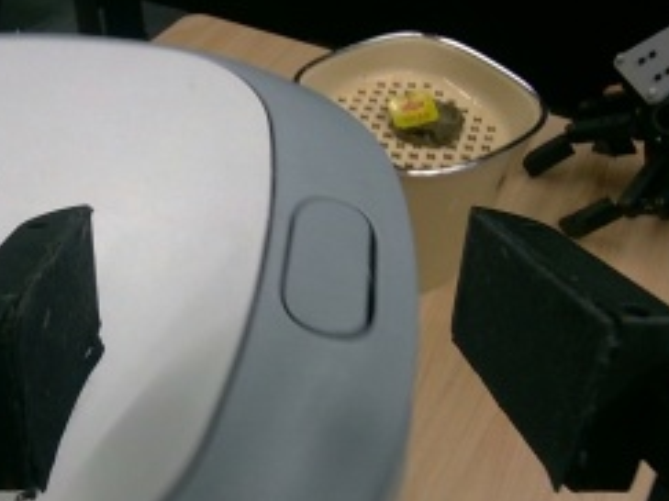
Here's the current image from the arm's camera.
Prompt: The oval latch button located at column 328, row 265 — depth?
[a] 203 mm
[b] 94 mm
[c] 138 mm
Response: [c] 138 mm

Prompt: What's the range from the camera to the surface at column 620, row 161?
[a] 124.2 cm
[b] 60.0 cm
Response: [b] 60.0 cm

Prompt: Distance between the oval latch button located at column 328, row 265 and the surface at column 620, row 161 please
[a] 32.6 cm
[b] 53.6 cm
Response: [b] 53.6 cm

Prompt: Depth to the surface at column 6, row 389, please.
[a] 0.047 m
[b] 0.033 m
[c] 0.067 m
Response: [c] 0.067 m

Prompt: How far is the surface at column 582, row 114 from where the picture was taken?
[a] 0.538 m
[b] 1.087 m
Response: [a] 0.538 m

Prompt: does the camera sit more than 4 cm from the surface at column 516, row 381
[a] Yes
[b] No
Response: [a] Yes

